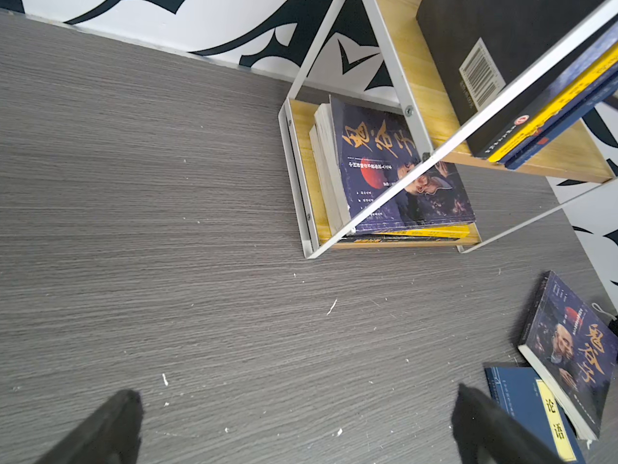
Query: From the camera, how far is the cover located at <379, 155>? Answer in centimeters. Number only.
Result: 39.3
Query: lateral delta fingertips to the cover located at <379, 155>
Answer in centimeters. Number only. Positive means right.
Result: 10.4
